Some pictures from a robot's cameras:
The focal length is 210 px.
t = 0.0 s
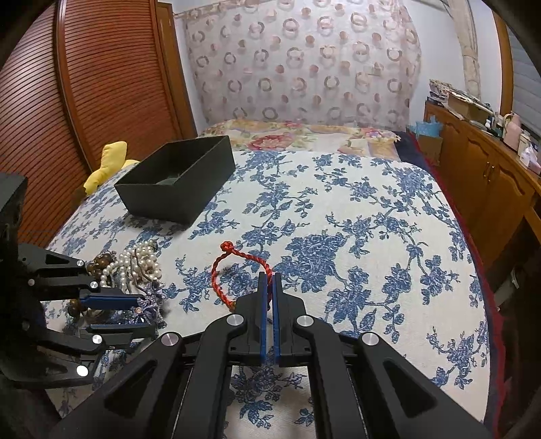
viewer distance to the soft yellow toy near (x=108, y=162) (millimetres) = 560
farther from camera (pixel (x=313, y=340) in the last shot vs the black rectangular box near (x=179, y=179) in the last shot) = black rectangular box near (x=179, y=179) in the last shot
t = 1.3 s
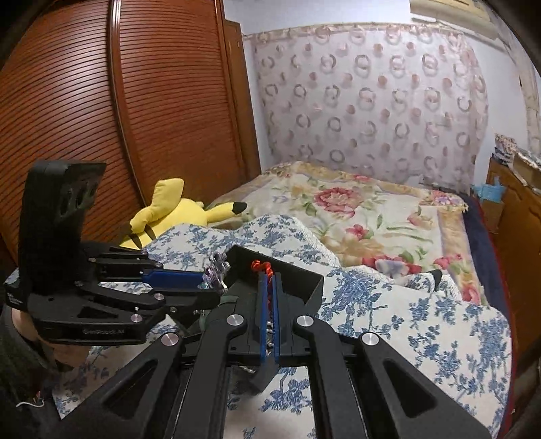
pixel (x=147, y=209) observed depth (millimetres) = 603
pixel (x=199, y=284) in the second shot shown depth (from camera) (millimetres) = 168
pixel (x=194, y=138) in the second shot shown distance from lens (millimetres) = 981
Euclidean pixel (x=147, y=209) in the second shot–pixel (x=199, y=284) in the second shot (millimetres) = 563
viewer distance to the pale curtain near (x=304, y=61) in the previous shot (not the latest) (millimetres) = 1460
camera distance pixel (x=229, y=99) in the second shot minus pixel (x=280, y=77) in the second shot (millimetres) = -610
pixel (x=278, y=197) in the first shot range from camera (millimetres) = 241
